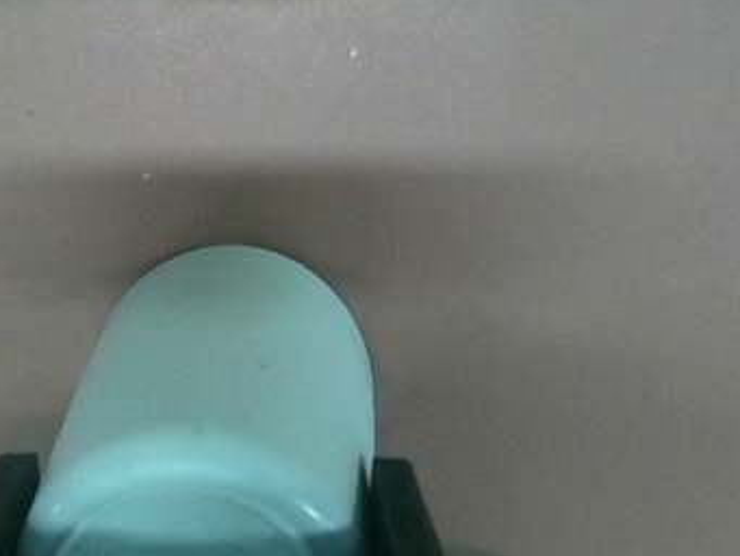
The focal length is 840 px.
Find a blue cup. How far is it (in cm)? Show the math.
Pixel: (196, 554)
Edge pixels: (44, 478), (363, 478)
Apparent size = 363 - 44 = 319 px
Actual size ≈ 5.2 cm
Distance = focal length × actual size / apparent size = 840 × 5.2 / 319 = 13.7 cm
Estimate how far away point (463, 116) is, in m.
0.199
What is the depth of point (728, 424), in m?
0.207
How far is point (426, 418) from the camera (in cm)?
21.0
